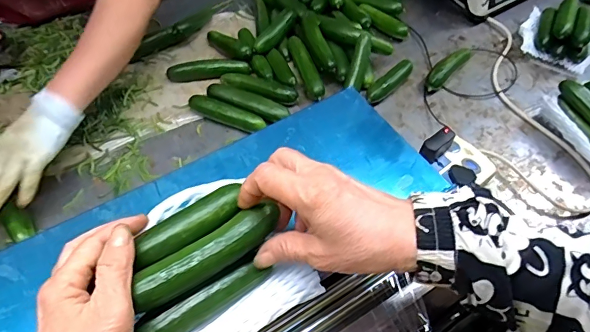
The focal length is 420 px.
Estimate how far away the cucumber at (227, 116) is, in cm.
68.5
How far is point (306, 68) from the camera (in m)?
0.737
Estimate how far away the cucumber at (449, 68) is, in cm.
77.2
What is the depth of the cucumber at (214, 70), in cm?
74.7
